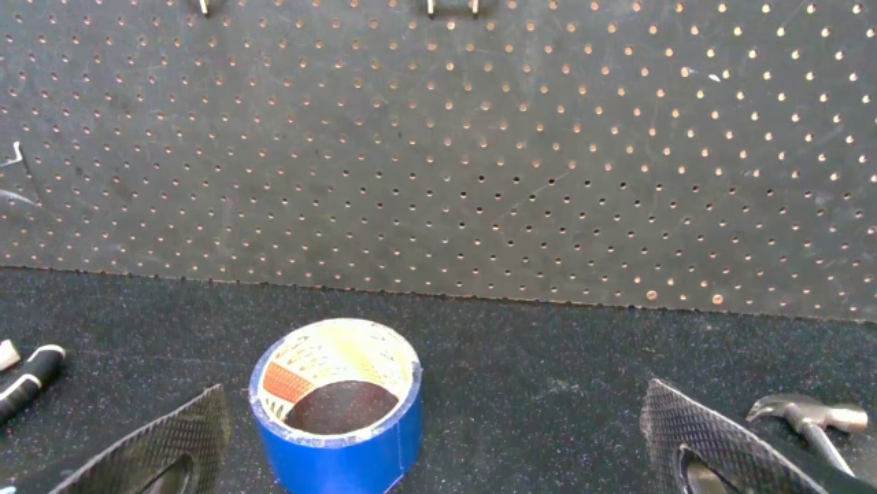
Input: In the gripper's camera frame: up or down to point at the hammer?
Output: Down, toward the hammer.
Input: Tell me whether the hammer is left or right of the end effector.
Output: Easy: right.
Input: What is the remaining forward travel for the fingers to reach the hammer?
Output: That'd be 12.0 cm.
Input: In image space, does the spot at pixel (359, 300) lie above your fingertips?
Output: Yes.
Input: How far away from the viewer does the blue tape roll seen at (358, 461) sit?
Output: 22.0 cm or so.
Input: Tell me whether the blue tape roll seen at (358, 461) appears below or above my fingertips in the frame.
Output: The blue tape roll seen at (358, 461) appears below the fingertips in the frame.
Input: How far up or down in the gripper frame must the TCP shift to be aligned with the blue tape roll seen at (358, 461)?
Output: Go 12.1 cm down.
